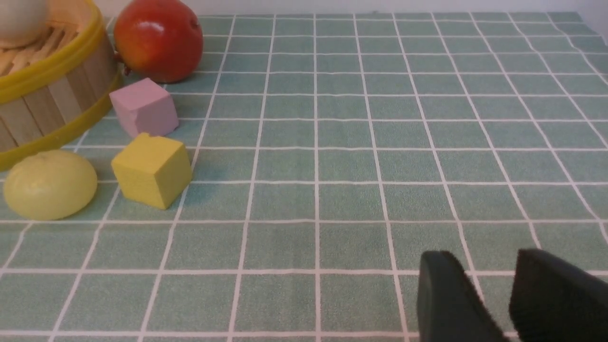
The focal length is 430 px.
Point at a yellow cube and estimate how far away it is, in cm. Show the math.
Pixel: (150, 165)
Edges: (114, 158), (190, 181)
Apparent size = sqrt((190 - 114)**2 + (181 - 158)**2) = 79 px
Real size ~ 5.4 cm
Depth = focal length * real size / apparent size = 430 * 5.4 / 79 = 29.4 cm
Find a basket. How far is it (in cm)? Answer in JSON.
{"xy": [60, 72], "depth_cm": 33.2}
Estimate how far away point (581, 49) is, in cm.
47.4
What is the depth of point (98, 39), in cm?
36.7
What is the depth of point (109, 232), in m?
0.293
